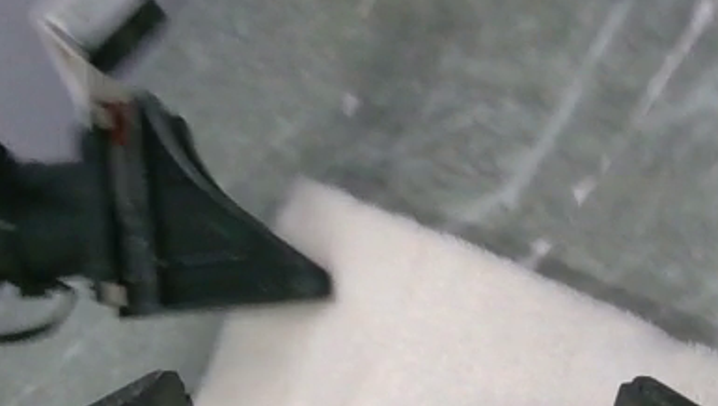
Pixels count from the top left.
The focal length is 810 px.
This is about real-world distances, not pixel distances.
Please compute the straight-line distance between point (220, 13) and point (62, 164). About 29.1 cm, straight-line.
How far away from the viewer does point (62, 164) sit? It's roughly 38.7 cm from the lens.
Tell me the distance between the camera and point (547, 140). 34.2 cm, roughly.
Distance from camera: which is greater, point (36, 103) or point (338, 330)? Point (36, 103) is deeper.
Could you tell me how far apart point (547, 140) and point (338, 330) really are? Straight line: 12.5 cm.
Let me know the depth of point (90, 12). Approximately 38.3 cm.
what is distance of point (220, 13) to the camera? Looks like 64.7 cm.
